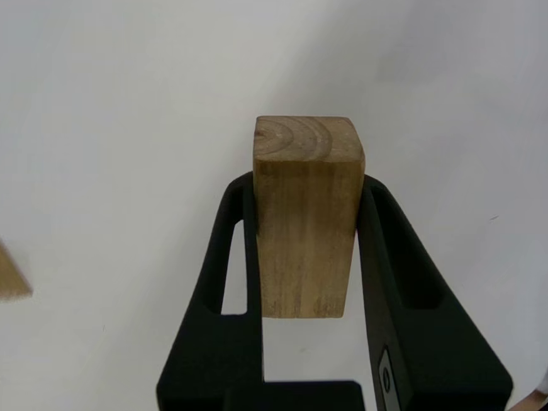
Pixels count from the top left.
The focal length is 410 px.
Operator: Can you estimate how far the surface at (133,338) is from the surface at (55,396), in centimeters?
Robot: About 10.6 cm.
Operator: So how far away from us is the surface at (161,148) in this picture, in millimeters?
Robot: About 247 mm.
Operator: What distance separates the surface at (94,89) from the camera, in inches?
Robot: About 9.3 in.
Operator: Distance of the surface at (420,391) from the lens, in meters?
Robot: About 0.062 m.
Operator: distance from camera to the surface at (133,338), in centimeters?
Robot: About 31.3 cm.
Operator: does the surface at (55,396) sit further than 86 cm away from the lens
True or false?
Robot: False.
